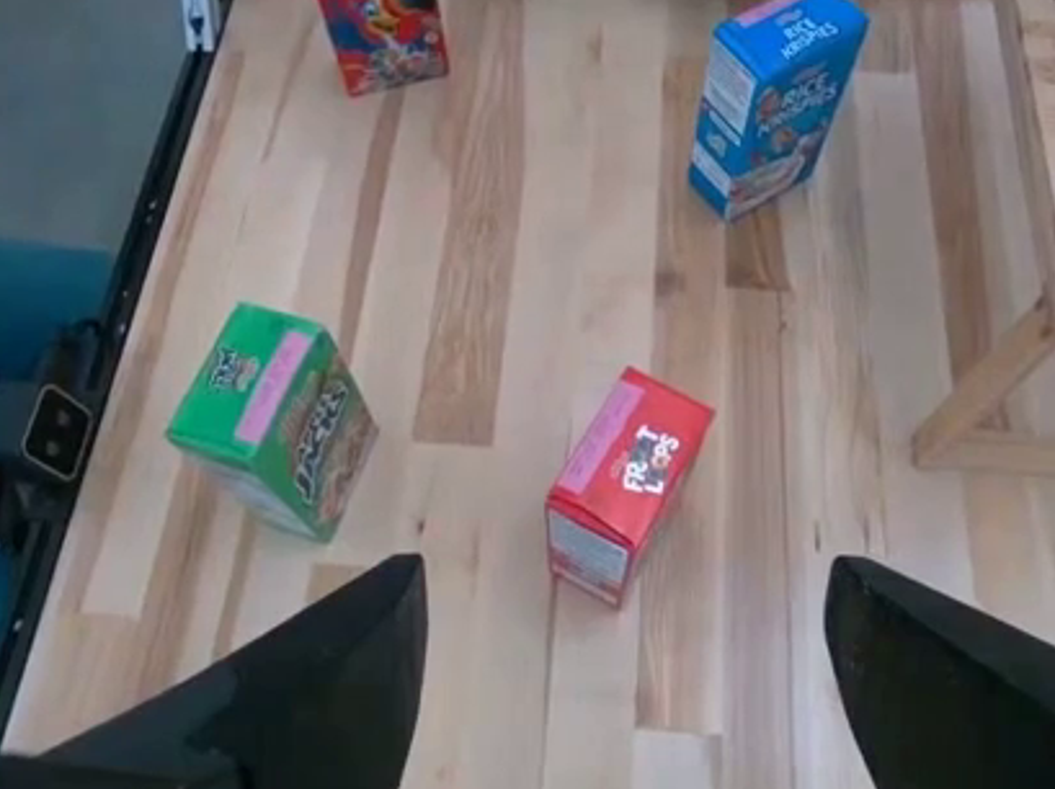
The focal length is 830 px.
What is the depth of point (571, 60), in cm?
59.6
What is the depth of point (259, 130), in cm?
57.5
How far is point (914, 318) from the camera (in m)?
0.507
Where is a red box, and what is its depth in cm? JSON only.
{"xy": [622, 480], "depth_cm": 33.9}
